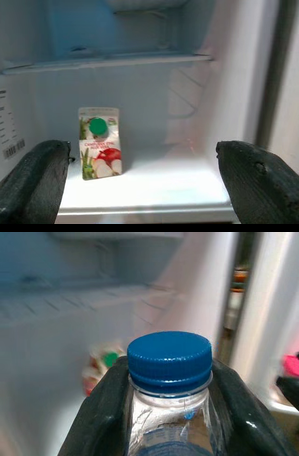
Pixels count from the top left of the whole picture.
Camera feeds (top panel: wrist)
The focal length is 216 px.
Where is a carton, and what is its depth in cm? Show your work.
Position in the image: (98, 142)
Endpoints: (97, 107), (101, 177)
Span in pixels = √((101 - 97)² + (177 - 107)²) = 70 px
Real span ≈ 12.0 cm
Depth = focal length × real span / span in pixels = 216 × 12.0 / 70 = 37.0 cm
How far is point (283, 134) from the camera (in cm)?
19.6
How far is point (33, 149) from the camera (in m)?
0.081
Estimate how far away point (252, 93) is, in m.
0.238
